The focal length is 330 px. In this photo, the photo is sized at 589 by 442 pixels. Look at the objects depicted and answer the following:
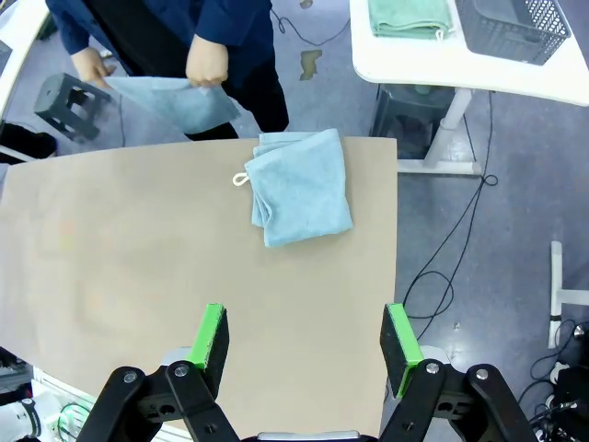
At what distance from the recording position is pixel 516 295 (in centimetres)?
125.4

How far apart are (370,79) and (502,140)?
44.86 inches

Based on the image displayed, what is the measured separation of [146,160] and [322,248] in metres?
0.43

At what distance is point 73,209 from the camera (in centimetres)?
70.7

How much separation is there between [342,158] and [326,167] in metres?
0.03

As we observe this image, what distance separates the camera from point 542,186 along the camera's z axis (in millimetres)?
1291

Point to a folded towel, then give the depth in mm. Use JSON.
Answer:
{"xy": [303, 189], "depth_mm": 573}

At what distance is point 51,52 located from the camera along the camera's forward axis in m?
2.15

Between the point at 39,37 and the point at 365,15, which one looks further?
the point at 39,37

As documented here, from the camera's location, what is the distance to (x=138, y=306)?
62.9 centimetres

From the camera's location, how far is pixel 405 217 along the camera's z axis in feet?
4.64

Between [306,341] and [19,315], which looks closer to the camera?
[306,341]

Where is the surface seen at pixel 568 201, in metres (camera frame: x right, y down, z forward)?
(1.344, -0.135, 1.250)

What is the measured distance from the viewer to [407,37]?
23.82 inches

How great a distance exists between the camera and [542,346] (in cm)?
118.4

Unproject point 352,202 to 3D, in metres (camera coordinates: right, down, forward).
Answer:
(0.099, -0.046, 0.575)

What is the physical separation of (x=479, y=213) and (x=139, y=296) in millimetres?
1371

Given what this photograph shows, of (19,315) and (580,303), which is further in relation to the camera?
(580,303)
